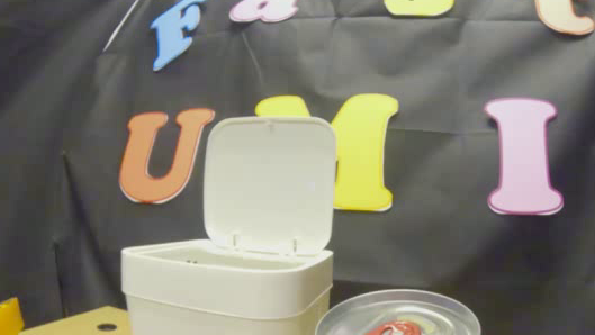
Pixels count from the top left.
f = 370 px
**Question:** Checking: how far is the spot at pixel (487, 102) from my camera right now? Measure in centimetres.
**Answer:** about 73.8cm

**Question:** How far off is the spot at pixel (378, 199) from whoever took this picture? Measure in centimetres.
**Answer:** about 77.7cm

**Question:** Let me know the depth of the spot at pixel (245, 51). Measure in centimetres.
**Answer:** about 102.8cm

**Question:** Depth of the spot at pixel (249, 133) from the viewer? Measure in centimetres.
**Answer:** about 51.0cm

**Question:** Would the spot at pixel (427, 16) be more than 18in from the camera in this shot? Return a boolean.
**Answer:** true

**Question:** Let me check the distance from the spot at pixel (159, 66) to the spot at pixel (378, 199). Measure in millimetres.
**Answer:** about 892mm

